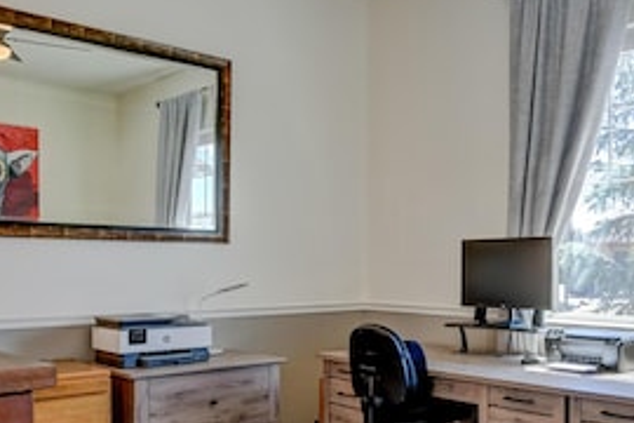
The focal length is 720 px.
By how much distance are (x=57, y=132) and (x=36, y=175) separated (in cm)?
24

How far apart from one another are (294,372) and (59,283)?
150 cm

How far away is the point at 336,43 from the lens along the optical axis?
5.02 m

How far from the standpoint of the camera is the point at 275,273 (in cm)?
467

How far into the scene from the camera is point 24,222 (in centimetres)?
384

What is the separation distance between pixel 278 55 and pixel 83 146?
135 centimetres

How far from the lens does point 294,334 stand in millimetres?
4705

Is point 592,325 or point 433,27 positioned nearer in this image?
point 592,325

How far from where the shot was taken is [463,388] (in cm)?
335

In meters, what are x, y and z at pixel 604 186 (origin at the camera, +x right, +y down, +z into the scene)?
(1.50, -0.13, 3.57)

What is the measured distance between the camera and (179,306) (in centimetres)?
430

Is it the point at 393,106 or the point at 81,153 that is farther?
the point at 393,106

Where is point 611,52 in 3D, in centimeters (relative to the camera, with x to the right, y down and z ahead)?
(148, -80, 345)

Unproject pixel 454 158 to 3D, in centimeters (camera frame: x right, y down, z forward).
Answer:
(86, -32, 439)

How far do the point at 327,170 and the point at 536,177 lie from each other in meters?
1.60

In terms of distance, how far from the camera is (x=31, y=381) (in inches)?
41.7

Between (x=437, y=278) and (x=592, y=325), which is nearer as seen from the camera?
(x=592, y=325)

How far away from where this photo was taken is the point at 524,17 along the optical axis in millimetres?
3911

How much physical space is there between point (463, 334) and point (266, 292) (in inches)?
51.3

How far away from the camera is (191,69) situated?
4.38m

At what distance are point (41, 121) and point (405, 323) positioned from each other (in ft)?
7.68
